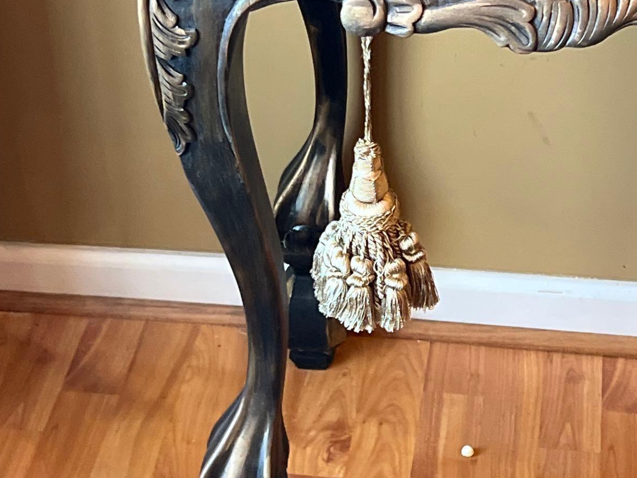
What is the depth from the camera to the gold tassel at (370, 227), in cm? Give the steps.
Edges: (362, 38), (431, 309)
Actual span across the view ~ 25.5 cm
Span in pixels = sqrt((431 - 362)**2 + (309 - 38)**2) = 280 px
Focal length ~ 1130 px
Distance from the camera = focal length * actual span / span in pixels = 1130 * 25.5 / 280 = 102.9 cm
